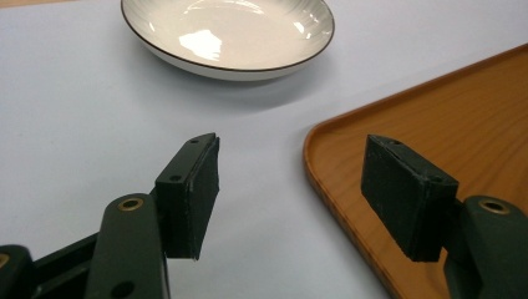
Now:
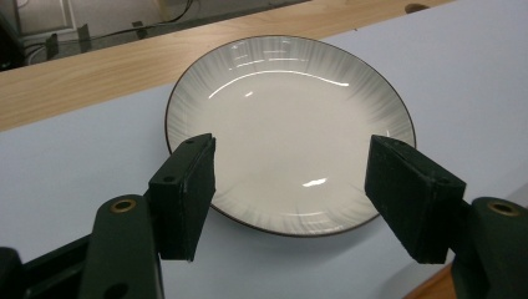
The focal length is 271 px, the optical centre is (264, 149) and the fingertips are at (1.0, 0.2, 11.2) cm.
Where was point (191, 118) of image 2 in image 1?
[151, 12]
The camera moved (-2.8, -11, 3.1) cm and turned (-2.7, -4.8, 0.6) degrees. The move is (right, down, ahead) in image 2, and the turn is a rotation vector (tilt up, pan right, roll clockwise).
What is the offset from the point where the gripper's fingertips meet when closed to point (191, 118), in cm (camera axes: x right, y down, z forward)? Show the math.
Same point in image 1: (151, 12)
Lens distortion: small
With the camera's turn undone = (151, 12) rotated by (2.7, 4.8, -0.6) degrees = (173, 1)
Disparity in y = 1 - 118 = -117 px
Pixels from centre = 1 - 149 = -148 px
Depth = (focal length × move down - pixels from centre × move ahead) / disparity = (271 × (-11) - (-148) × 3.1) / (-117) = (-2981 - (-458.8)) / (-117) = -2522.2 / (-117) = 21.6 cm
Right of the camera = (x - centre x) × depth / focal length = (191 - 264) × 21.6 / 271 = -5.8 cm
Down from the camera = (y - centre y) × depth / focal length = (118 - 149) × 21.6 / 271 = -2.5 cm
Offset = (right, down, depth) - fingertips = (-5.8, -2.5, 21.6) - (1.0, 0.2, 11.2) = (-6.8, -2.7, 10.4) cm
Would the fingertips close on that exact spot? no
